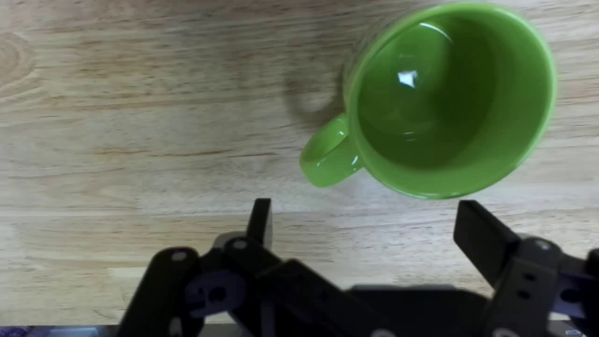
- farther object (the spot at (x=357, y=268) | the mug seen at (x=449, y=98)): The spot at (x=357, y=268)
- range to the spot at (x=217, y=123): 10.0 inches
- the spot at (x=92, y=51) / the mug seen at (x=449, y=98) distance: 9.7 inches
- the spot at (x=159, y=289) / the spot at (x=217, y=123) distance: 7.0 inches
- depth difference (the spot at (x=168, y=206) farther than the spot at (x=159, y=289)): 7.6 inches
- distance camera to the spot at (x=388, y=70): 9.0 inches
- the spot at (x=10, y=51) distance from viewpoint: 9.6 inches
